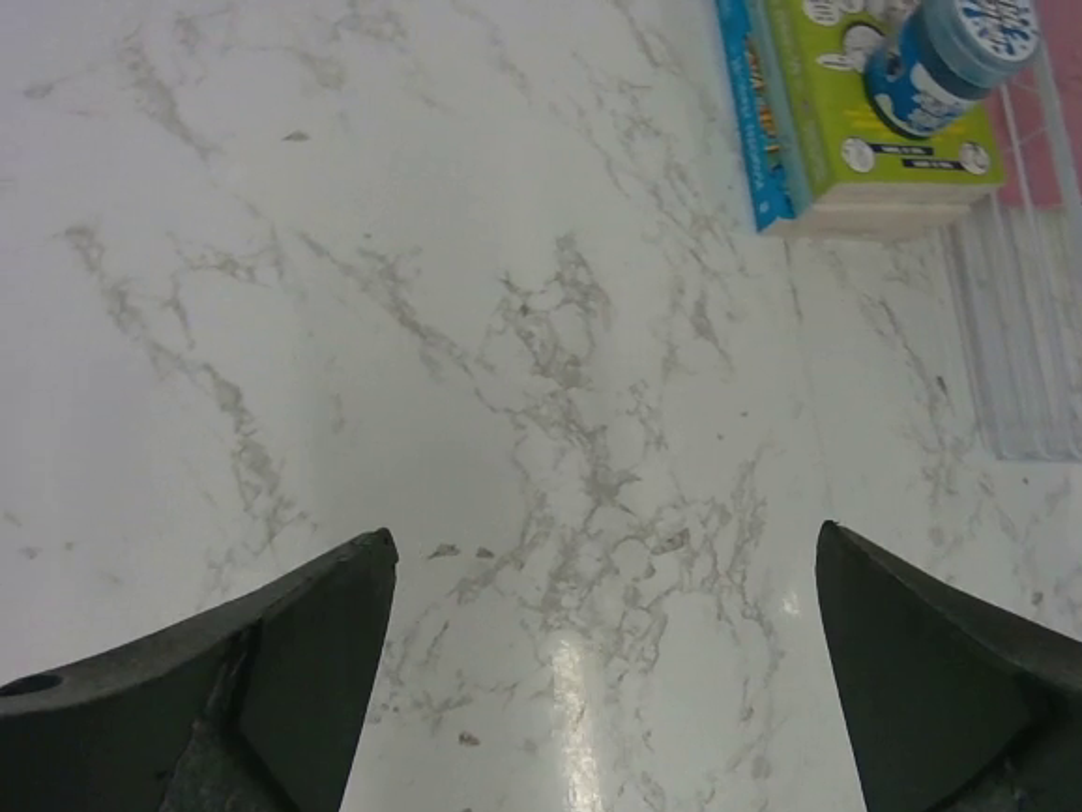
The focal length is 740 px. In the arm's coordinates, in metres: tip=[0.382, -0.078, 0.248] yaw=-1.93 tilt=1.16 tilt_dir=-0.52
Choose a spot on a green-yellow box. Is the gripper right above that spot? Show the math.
Green-yellow box: at (858, 163)
Spot straight below the gripper: (445, 599)
Offset right in the image ≈ 0.213 m
Offset up in the image ≈ 0.248 m
Image right, in the arm's axes = (cos(yaw), sin(yaw)) = (cos(-1.93), sin(-1.93)) = (-0.352, -0.936)
Image up, in the arm's axes = (-sin(yaw), cos(yaw)) = (0.936, -0.352)
Move = offset right · image right + offset up · image up = 0.213 · (-0.352, -0.936) + 0.248 · (0.936, -0.352) = (0.157, -0.287) m
Target = tip + move = (0.382, -0.078) + (0.157, -0.287) = (0.539, -0.365) m
Distance to move = √(0.157² + (-0.287)²) = 0.327 m
Lined up (within 0.02 m)? 0.327 ≥ 0.02, so no
